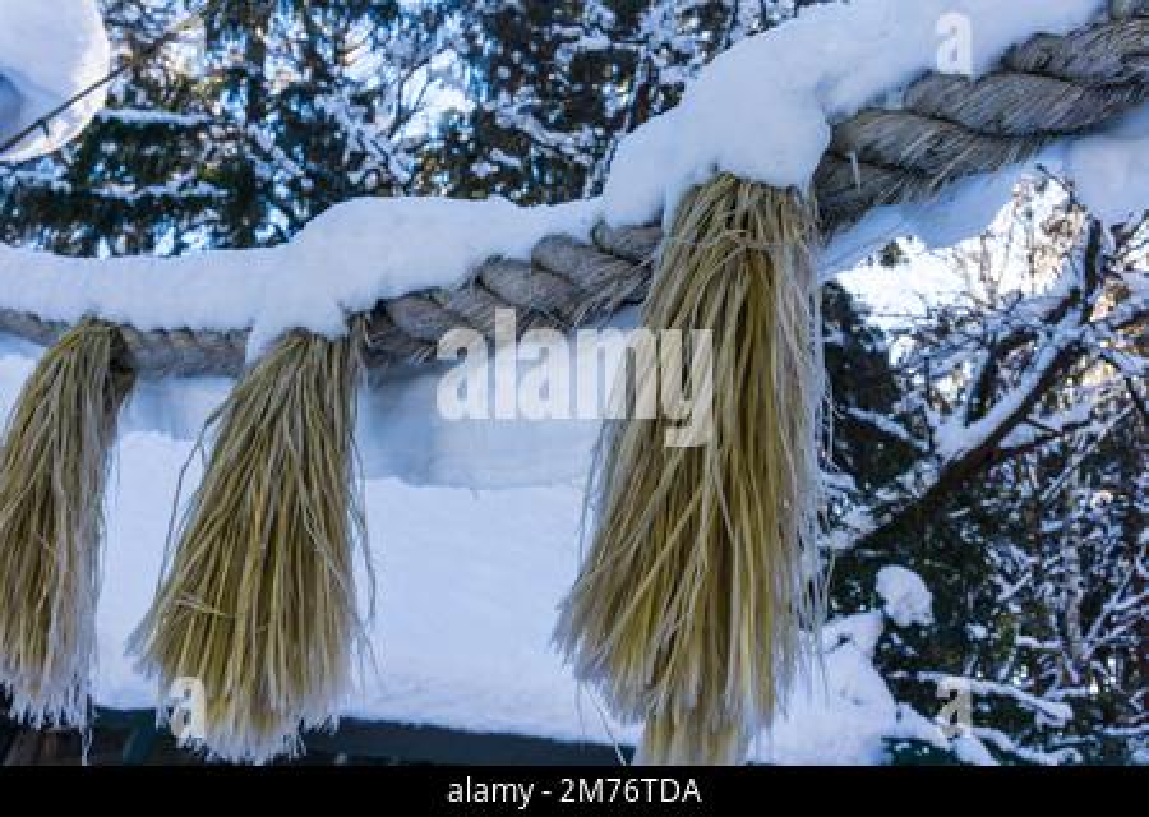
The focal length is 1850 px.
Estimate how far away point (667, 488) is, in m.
1.759
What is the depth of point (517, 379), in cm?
220.2
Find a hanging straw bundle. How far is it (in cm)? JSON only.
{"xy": [721, 499], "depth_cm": 172.6}
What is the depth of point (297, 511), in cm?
217.0
